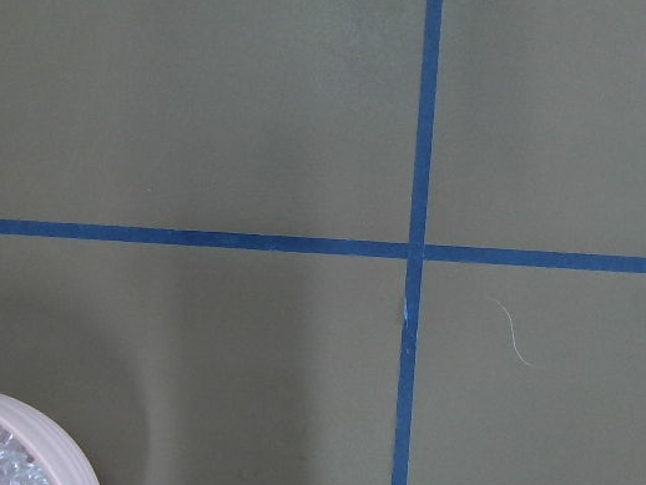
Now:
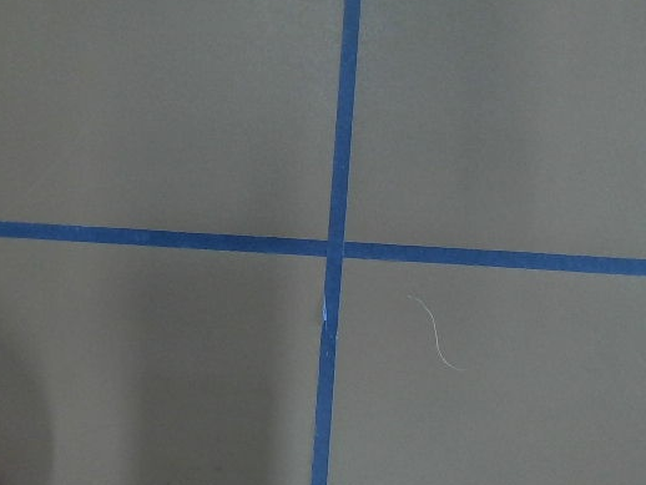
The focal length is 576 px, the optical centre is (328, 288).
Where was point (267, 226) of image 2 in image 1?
[350, 229]
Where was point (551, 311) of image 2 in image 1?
[625, 311]
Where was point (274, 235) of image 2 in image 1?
[357, 238]
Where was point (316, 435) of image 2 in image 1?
[397, 428]
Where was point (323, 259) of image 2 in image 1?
[404, 261]
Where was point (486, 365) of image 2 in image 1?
[561, 363]
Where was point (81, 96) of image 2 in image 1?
[172, 105]
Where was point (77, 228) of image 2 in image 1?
[170, 232]
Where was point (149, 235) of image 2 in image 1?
[237, 238]
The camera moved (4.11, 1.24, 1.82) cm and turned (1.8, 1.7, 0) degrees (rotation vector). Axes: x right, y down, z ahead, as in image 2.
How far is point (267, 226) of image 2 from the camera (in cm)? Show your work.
Same point in image 1: (350, 229)
Lens distortion: small
Corrected for the turn = (350, 229) rotated by (-1.8, -1.7, 0) degrees = (333, 247)
Shift in x = 333 - 267 = 66 px
Pixels from centre = 333 - 328 = 5 px
Depth = (focal length * move right - pixels from centre * move ahead) / shift = (576 * 4.11 - 5 * 1.82) / 66 = (2367.36 - 9.1) / 66 = 2358.26 / 66 = 35.7 cm
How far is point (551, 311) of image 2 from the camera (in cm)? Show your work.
Same point in image 1: (625, 311)
Lens distortion: small
Corrected for the turn = (625, 311) rotated by (-1.8, -1.7, 0) degrees = (604, 329)
Shift in x = 604 - 551 = 53 px
Pixels from centre = 604 - 328 = 276 px
Depth = (focal length * move right - pixels from centre * move ahead) / shift = (576 * 4.11 - 276 * 1.82) / 53 = (2367.36 - 502.32) / 53 = 1865.04 / 53 = 35.2 cm
